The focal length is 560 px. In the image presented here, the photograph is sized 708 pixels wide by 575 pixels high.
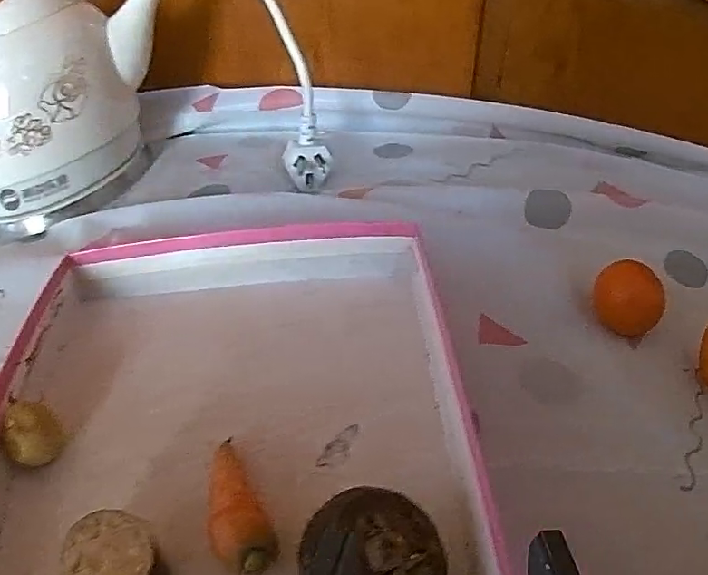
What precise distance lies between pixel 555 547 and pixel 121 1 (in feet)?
1.68

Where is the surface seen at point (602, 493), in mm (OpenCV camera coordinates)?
(92, 75, 181)

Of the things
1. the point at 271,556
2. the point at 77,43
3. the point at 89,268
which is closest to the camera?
the point at 271,556

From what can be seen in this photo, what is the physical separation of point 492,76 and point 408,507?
39.0 centimetres

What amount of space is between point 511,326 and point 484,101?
0.880ft

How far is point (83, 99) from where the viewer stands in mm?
326

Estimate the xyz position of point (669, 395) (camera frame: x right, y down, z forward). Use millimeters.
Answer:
(144, 46, 223)

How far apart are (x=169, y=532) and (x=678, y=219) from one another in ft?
1.11

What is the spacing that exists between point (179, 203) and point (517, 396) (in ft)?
0.73

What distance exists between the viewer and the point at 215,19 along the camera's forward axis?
0.43 m

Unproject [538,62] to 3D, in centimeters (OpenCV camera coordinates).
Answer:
(14.5, -19.6, 42.5)

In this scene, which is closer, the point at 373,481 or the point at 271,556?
the point at 271,556

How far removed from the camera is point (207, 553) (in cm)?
16.3

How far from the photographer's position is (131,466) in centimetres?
19.1

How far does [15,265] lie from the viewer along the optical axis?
0.30m

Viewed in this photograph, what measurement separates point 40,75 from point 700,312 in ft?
1.41

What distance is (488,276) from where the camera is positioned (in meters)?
0.29

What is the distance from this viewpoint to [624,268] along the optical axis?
25.0cm

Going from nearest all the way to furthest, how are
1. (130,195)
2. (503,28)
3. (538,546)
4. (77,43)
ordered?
(538,546) < (77,43) < (130,195) < (503,28)

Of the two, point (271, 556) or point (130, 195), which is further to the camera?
point (130, 195)

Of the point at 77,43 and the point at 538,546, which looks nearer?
the point at 538,546

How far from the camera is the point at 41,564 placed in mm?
157

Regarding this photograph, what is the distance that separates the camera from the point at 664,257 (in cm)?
31.2
